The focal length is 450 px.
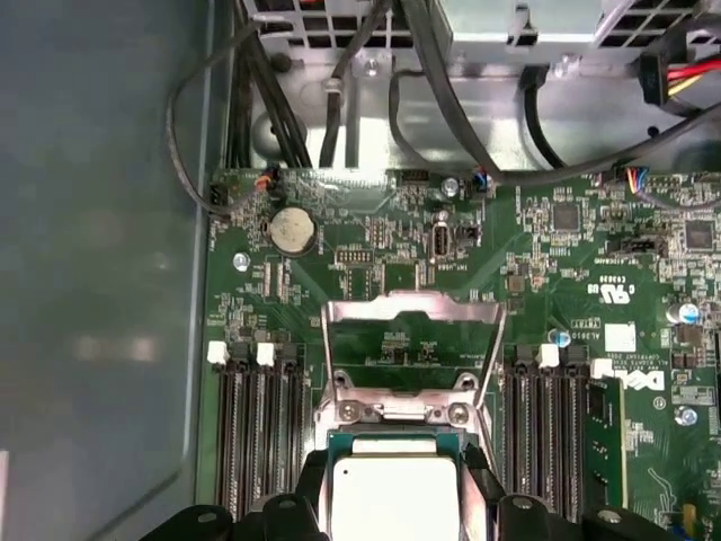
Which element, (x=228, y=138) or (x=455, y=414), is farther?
(x=228, y=138)

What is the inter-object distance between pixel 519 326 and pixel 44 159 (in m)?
0.179

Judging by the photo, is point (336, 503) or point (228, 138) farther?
point (228, 138)

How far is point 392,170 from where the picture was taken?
205 mm

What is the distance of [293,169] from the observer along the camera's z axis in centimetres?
20.7

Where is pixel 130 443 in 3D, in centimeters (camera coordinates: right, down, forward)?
(-7.7, 5.6, 14.8)

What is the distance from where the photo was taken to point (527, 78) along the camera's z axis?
21.1 centimetres

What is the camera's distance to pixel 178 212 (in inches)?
7.17

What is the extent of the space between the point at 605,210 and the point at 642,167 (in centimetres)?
2.4

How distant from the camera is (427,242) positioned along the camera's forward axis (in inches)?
7.90

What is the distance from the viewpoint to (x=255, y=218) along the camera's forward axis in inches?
8.10

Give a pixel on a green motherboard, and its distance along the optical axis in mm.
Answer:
(542, 259), 198 mm

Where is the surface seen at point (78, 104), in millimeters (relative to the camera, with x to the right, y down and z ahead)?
(-77, -48, 122)

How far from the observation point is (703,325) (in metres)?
0.191

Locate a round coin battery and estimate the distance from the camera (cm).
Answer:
[292, 230], 19.8 cm

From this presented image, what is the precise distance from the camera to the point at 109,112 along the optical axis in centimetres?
13.5

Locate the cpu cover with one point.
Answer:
(412, 301)

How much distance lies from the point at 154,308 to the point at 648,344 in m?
0.204

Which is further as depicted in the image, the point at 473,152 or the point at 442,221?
the point at 442,221

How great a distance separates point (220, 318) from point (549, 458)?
0.155 meters
